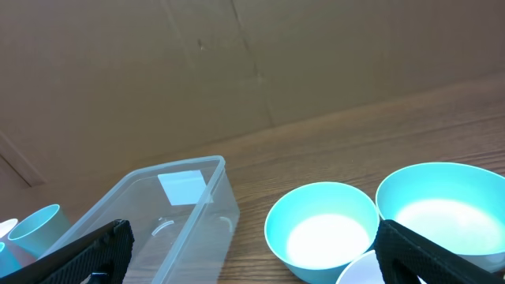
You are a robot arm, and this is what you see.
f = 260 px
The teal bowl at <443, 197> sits 29.7 cm from the gripper's fingertips.
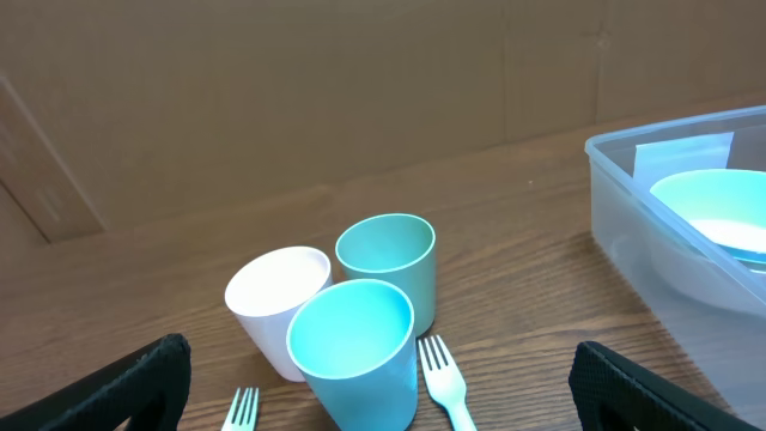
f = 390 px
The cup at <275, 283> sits 22.3 cm from the gripper's fingertips.
